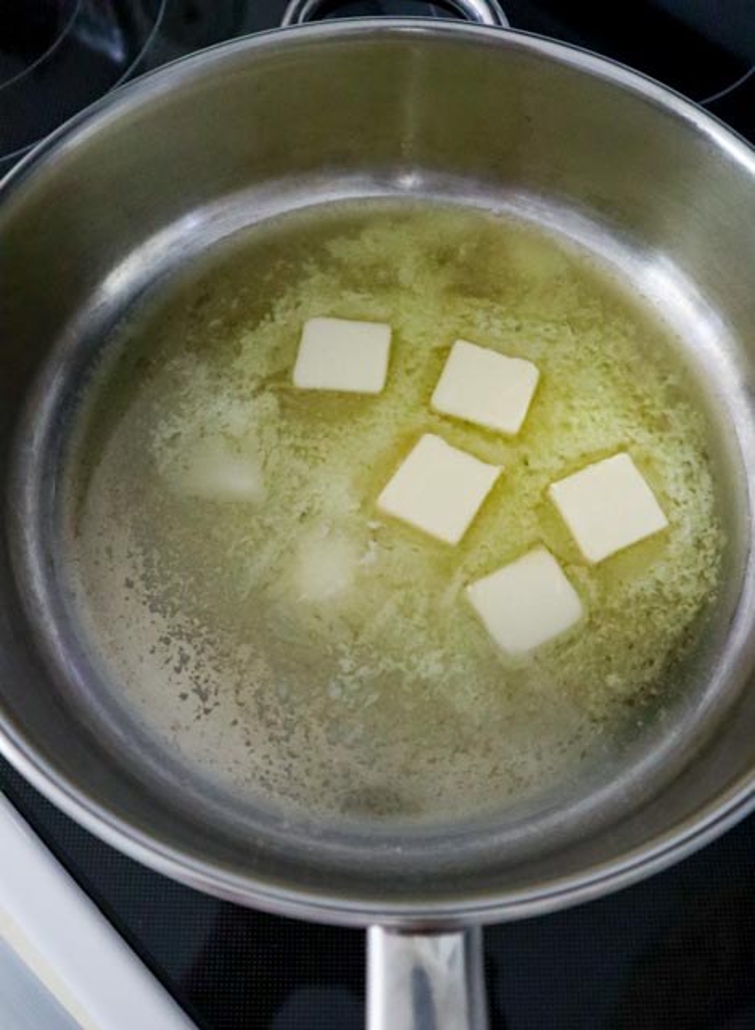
estimated depth of the square butter cube @ (438, 488) (m): 0.522
Distance (the square butter cube @ (438, 488), the spot at (322, 84)) (m): 0.150
camera range to the spot at (174, 205) (m): 0.587
the spot at (681, 604) z distance from camera (m): 0.523
